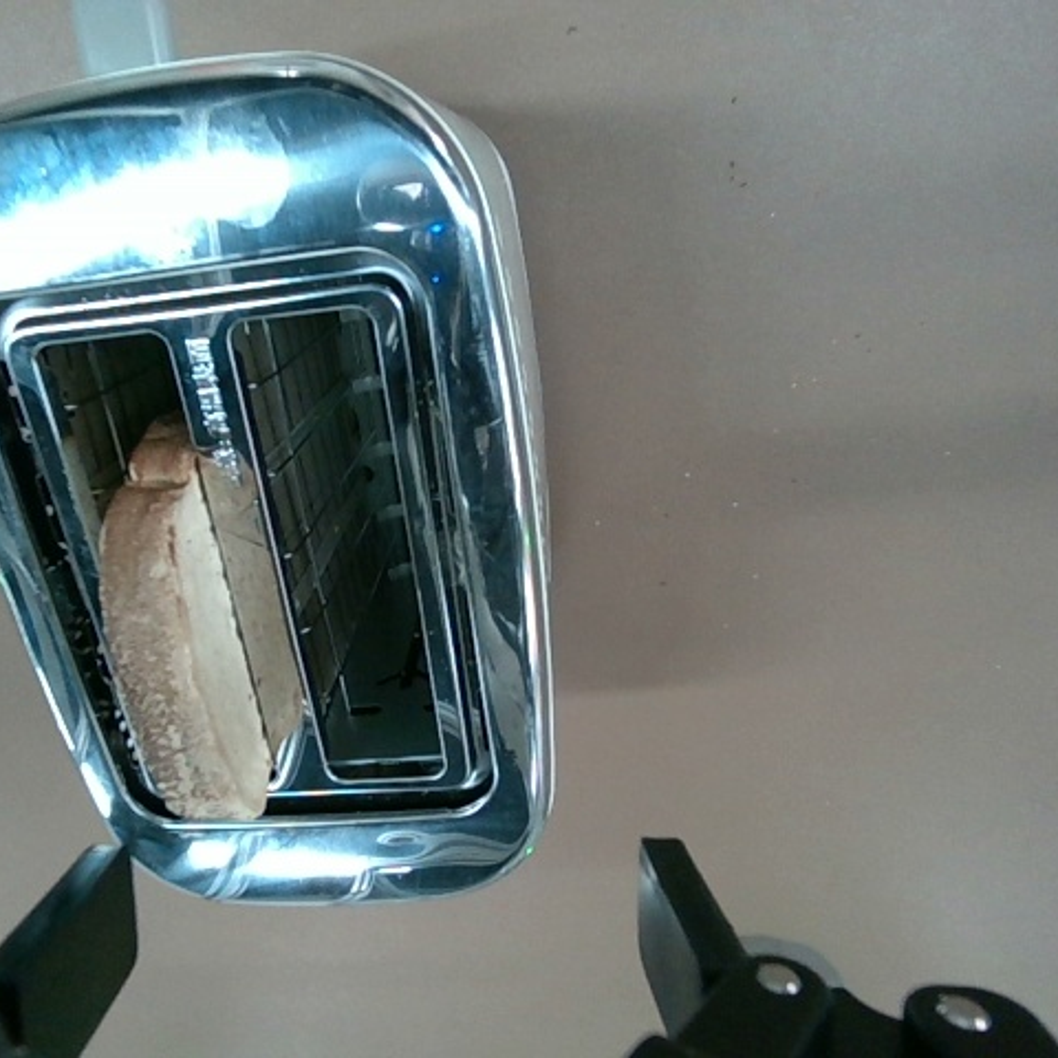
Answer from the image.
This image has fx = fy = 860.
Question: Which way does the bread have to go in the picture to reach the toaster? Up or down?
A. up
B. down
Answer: A

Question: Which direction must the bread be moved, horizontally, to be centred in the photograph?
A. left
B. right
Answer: B

